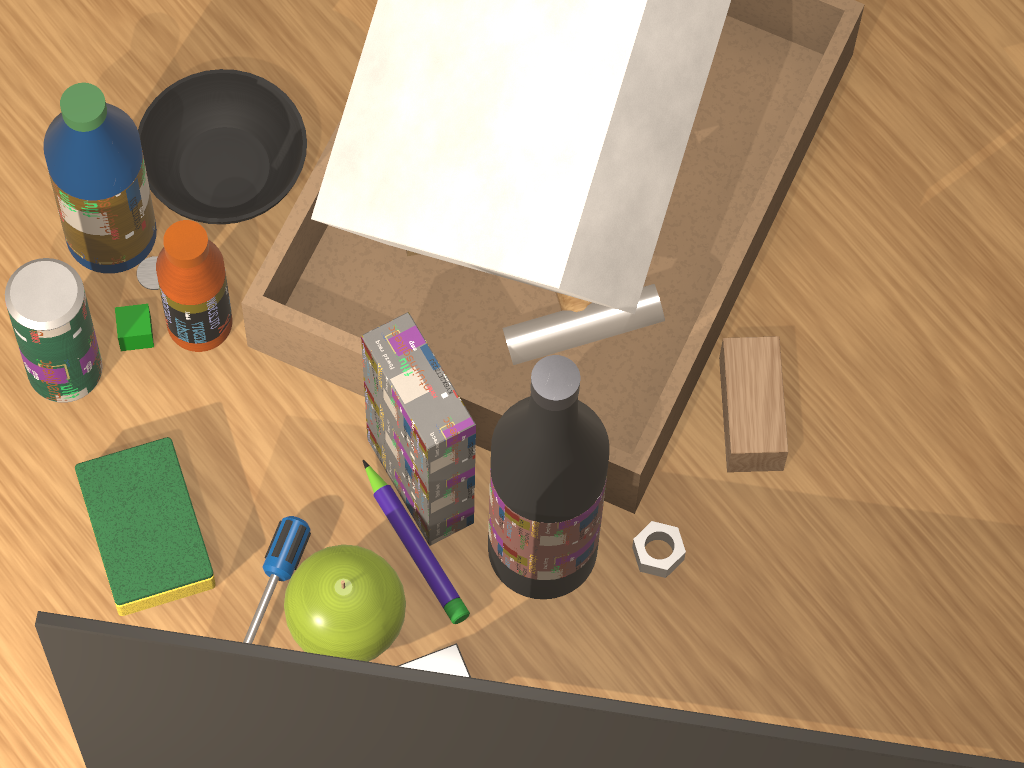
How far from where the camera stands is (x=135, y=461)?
2259 millimetres

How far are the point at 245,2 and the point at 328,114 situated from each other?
0.112m

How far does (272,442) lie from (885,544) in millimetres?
433

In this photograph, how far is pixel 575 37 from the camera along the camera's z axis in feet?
6.992

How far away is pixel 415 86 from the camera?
2217 mm

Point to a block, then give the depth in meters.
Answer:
(134,327), 2.304 meters

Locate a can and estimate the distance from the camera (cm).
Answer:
(54,329), 218.8 cm

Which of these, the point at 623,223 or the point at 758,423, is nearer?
the point at 623,223

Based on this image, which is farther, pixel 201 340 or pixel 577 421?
pixel 201 340

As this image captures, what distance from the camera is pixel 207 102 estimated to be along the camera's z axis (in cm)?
238.2

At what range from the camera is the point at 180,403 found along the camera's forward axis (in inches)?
90.87

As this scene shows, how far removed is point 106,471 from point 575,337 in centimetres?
33.6

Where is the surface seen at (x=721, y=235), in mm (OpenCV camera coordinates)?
(151, -107, 2363)

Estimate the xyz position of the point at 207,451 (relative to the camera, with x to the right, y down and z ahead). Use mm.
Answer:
(-213, 47, 2294)

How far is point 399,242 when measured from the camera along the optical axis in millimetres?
2199

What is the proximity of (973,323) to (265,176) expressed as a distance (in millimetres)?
520

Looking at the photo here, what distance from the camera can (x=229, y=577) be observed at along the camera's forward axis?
2259 mm

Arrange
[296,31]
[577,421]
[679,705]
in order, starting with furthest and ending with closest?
[296,31] → [679,705] → [577,421]

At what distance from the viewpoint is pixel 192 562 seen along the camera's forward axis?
7.320 feet
